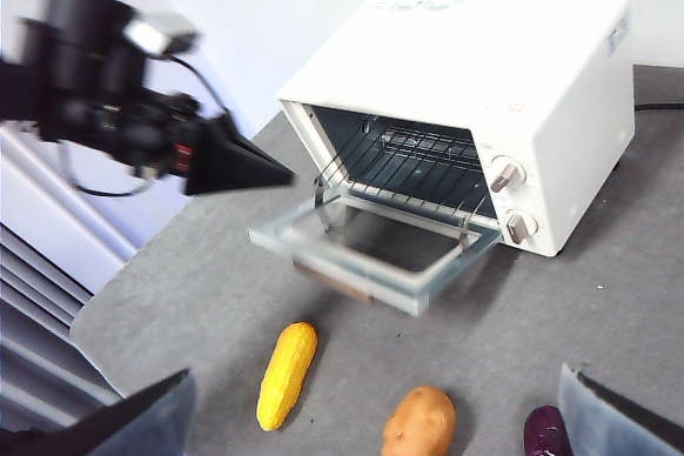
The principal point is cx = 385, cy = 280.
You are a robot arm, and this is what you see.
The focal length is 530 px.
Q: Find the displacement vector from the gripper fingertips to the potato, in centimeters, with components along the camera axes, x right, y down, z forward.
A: (3.1, 11.3, 36.0)
